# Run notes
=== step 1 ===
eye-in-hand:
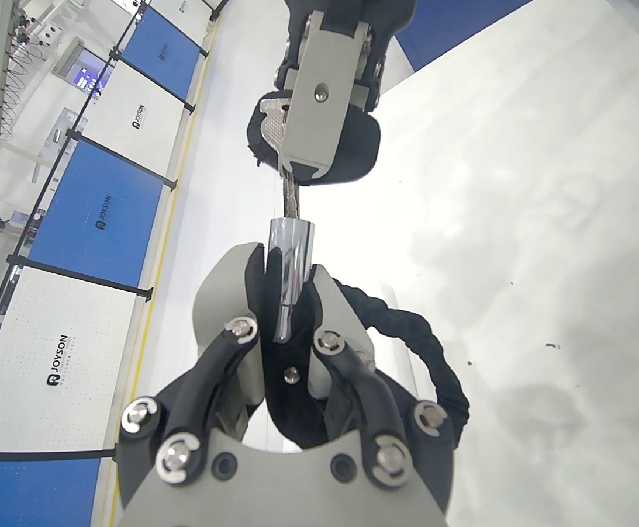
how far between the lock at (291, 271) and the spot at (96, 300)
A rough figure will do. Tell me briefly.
Close to 3.2 m.
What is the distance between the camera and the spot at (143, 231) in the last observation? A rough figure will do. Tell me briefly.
The spot at (143, 231) in the last observation sits about 2.9 m away.
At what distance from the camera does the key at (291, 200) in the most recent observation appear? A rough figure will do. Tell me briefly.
0.1 m.
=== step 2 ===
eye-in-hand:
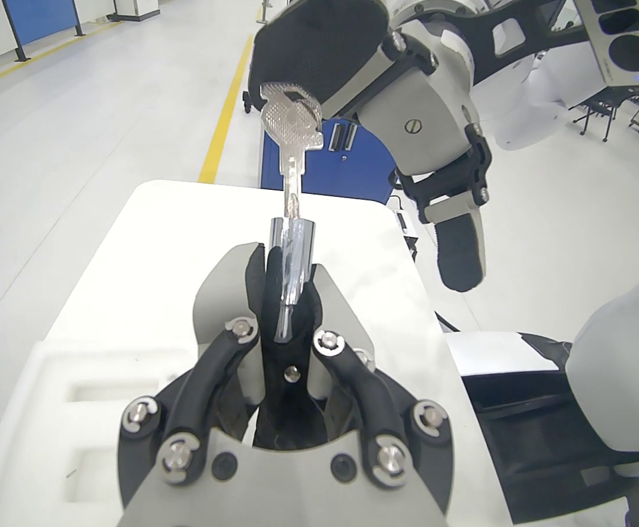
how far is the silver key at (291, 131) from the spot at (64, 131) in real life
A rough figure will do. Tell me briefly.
2.6 m or so.
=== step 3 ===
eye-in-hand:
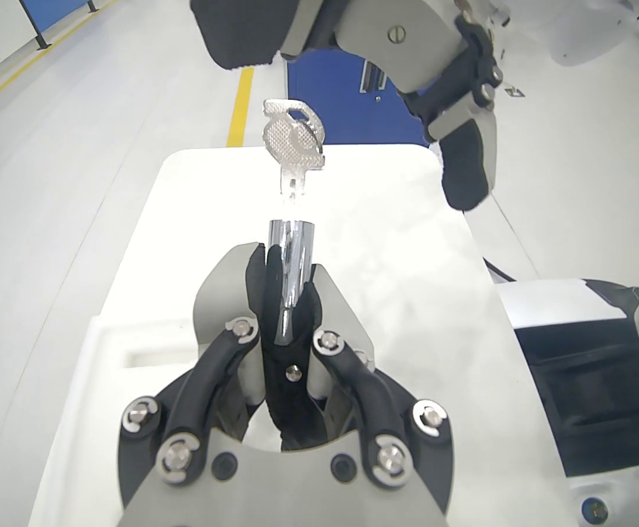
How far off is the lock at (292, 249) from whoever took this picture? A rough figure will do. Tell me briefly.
0.1 m from the camera.
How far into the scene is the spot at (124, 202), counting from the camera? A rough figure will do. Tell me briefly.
That's 1.3 m.
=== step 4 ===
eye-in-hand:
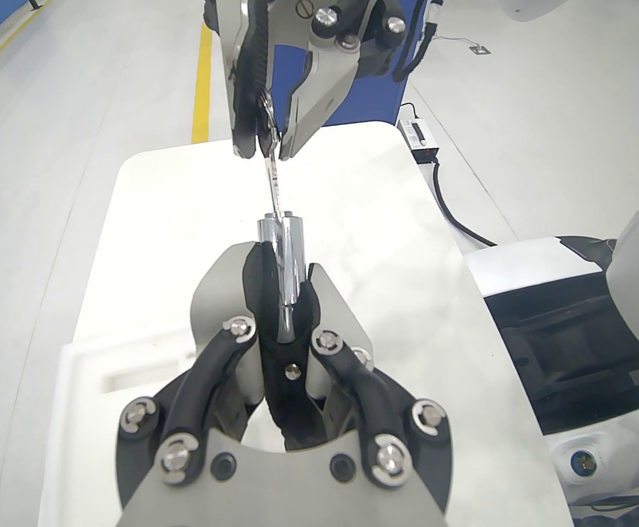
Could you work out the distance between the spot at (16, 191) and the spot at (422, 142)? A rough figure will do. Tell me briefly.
Estimated: 2.2 m.
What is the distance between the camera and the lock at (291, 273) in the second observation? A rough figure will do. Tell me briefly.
About 0.1 m from the camera.
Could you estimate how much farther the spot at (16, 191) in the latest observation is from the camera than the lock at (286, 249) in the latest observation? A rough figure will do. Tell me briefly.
My estimate is 1.2 m.
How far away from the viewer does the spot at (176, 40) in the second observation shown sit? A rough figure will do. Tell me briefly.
It's roughly 3.8 m from the lens.
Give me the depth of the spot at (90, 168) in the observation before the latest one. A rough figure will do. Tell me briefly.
1.5 m.
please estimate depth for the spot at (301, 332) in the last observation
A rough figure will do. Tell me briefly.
Roughly 0.1 m from the viewpoint.
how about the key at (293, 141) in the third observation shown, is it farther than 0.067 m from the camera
yes
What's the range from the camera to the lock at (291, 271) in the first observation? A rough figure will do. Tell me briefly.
It's about 0.1 m away.
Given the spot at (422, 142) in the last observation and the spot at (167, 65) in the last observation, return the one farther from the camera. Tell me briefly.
The spot at (167, 65) in the last observation.
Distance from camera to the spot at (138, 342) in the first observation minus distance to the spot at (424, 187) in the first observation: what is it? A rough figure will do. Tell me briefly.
Estimated 2.1 m.
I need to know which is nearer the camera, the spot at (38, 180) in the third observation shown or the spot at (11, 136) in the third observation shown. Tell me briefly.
The spot at (38, 180) in the third observation shown, I think.
